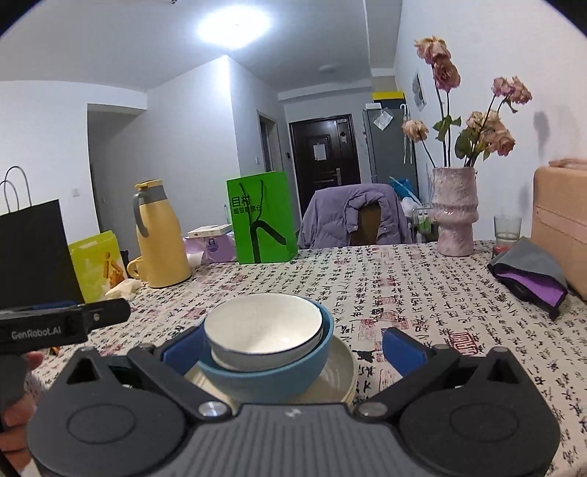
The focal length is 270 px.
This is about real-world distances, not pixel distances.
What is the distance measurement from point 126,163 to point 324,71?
3.372 m

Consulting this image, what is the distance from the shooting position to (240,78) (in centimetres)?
295.3

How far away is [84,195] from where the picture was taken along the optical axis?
2.268 meters

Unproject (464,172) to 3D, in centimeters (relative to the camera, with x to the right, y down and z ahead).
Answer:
(44.1, -24.1, 57.8)

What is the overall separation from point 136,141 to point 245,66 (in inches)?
74.48

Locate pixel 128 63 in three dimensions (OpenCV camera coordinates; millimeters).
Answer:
(-1910, -2332, 2056)

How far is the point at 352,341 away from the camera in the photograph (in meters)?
0.387

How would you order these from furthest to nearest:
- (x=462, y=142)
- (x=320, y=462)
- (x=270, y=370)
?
(x=462, y=142) → (x=270, y=370) → (x=320, y=462)

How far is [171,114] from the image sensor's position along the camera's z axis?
9.680ft

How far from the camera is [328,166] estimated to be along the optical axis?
15.942ft

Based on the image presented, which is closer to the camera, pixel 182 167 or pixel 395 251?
pixel 395 251

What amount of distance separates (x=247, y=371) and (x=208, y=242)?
2.511 ft

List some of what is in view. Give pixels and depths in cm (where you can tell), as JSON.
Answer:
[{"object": "white bowl", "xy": [261, 327], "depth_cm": 28.8}, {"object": "blue bowl", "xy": [264, 378], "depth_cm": 20.5}, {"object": "cream plate", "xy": [341, 367], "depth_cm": 28.7}, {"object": "pink case", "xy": [561, 223]}, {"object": "folded purple-grey cloth", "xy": [528, 275], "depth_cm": 37.0}, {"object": "patterned tablecloth", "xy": [404, 294], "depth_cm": 50.6}]

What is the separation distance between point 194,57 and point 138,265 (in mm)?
3085

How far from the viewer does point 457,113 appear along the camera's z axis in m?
1.233

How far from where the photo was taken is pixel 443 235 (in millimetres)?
682

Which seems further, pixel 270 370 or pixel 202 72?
pixel 202 72

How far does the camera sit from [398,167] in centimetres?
295.5
